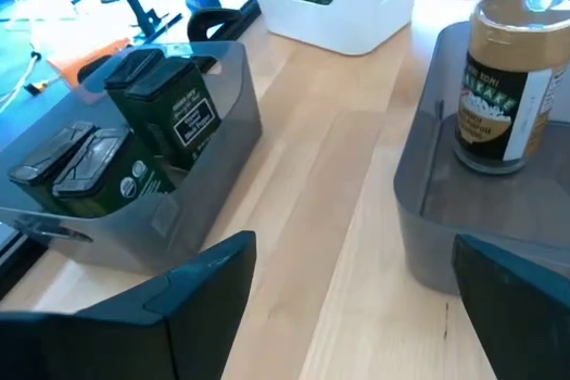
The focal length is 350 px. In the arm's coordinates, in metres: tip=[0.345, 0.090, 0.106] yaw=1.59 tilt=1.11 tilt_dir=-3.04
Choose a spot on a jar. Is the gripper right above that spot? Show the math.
Jar: pixel (515, 77)
Where the gripper would land: (376, 365)
Error right in the image: about 0.098 m
Error up in the image: about 0.123 m
Image right, in the arm's axes = (cos(yaw), sin(yaw)) = (cos(1.59), sin(1.59)) = (-0.019, 1.000)
Image up, in the arm's axes = (-sin(yaw), cos(yaw)) = (-1.000, -0.019)
Move = error right * image right + error up * image up = 0.098 * (-0.019, 1.000) + 0.123 * (-1.000, -0.019) = (-0.125, 0.096) m
Goal = tip + move = (0.345, 0.090) + (-0.125, 0.096) = (0.220, 0.186) m
Distance to move = sqrt((-0.125)^2 + 0.096^2) = 0.158 m
Lined up (within 0.02 m)? 0.158 >= 0.02, so no
